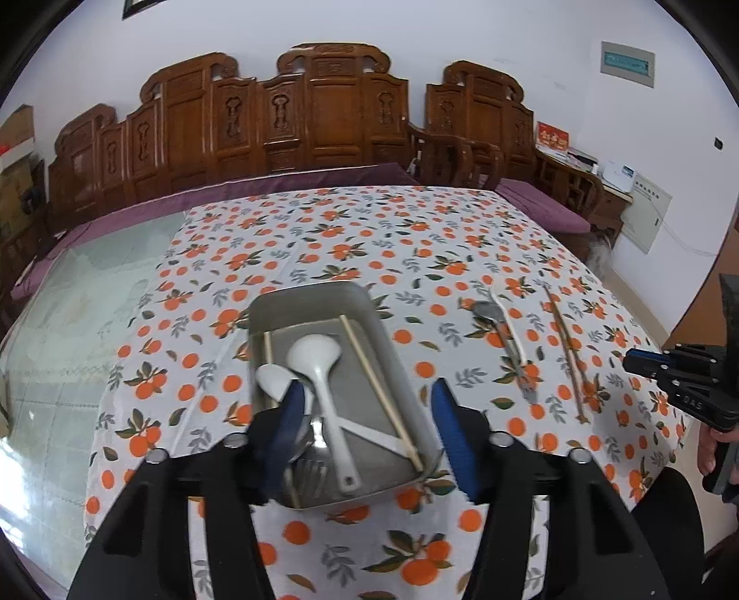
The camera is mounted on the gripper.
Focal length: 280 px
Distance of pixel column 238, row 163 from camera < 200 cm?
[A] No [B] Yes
[B] Yes
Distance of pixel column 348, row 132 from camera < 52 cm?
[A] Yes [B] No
[B] No
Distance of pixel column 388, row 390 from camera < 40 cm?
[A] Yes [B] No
[A] Yes
